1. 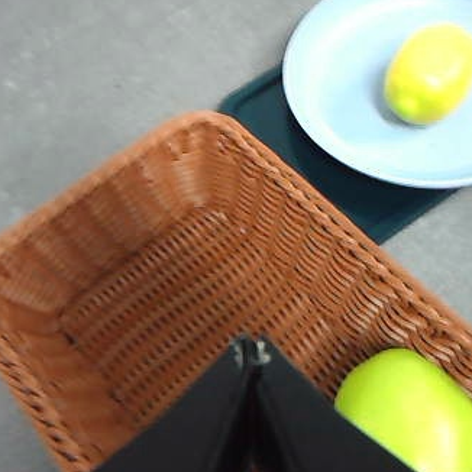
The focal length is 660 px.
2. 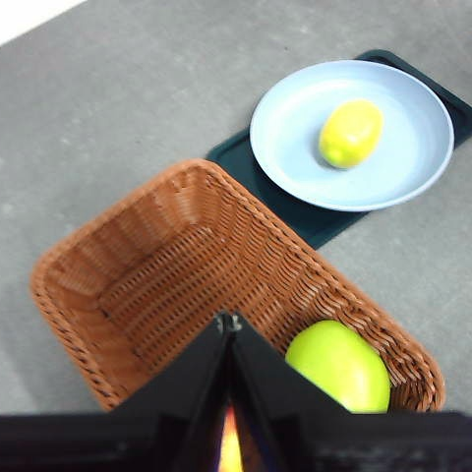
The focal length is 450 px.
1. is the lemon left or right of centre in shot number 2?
right
